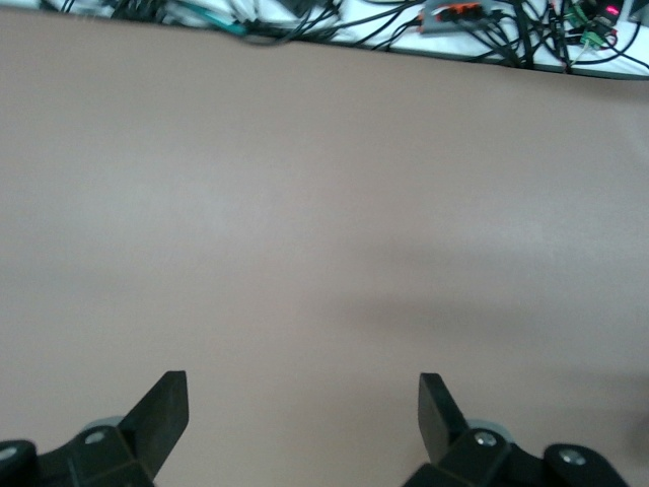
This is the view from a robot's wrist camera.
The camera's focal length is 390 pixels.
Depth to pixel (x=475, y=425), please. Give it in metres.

0.561 metres

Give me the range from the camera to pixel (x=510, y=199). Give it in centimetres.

56.0 centimetres

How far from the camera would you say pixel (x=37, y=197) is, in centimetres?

55.2 centimetres

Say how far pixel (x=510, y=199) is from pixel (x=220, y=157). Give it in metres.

0.417 metres

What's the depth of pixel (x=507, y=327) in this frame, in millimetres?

567 millimetres

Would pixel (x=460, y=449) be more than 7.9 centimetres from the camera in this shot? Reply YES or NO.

YES

